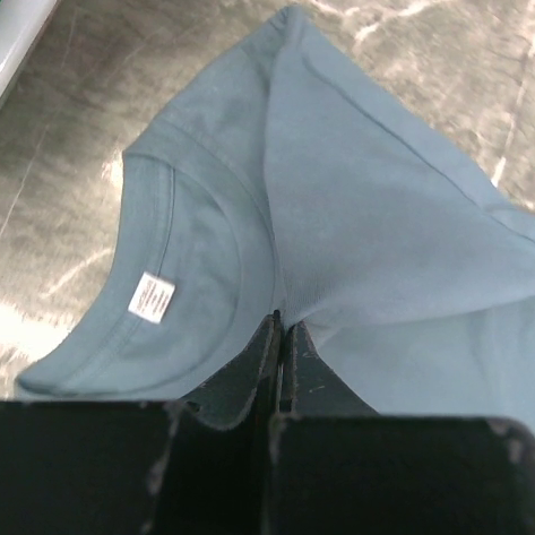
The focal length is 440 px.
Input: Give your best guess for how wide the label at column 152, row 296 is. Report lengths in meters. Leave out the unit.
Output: 0.021
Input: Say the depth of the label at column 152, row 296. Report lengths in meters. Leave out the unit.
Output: 0.271
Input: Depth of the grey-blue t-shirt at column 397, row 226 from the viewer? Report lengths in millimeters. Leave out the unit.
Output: 291
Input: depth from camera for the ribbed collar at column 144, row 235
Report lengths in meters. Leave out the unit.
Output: 0.266
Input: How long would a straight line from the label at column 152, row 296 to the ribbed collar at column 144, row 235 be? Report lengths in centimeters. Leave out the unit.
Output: 3.7
